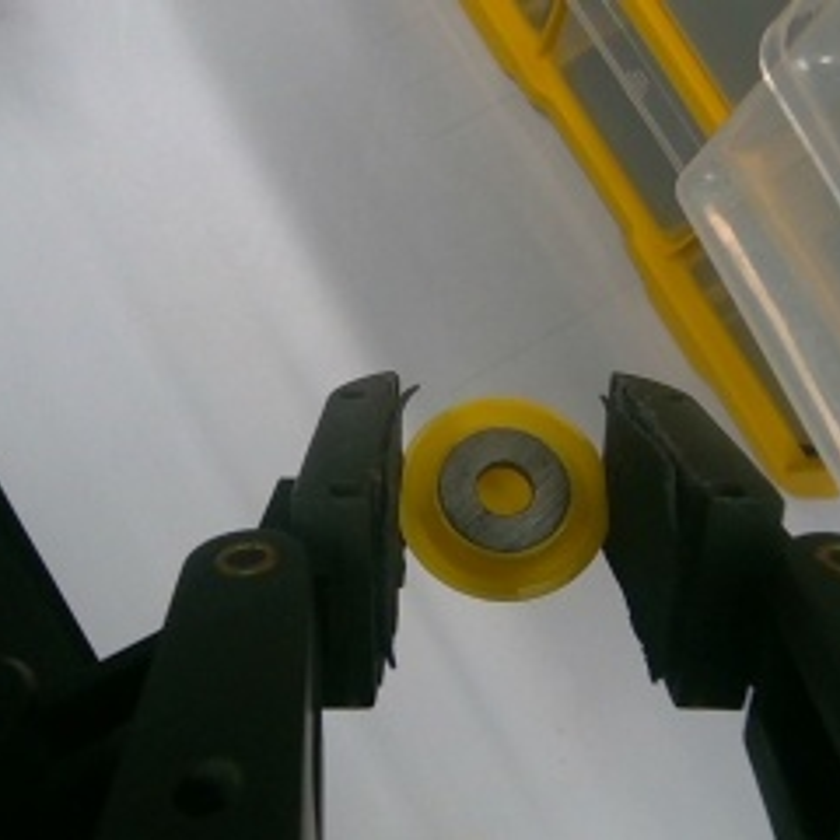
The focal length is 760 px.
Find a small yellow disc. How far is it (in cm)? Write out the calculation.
Position in the image: (540, 558)
Opposite edges: (404, 500), (603, 500)
Span in pixels = 603 - 404 = 199 px
Real span ~ 2.3 cm
Distance = focal length * real span / span in pixels = 760 * 2.3 / 199 = 8.8 cm
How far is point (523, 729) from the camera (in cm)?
37.8
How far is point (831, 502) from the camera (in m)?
0.398
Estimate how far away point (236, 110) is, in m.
0.393
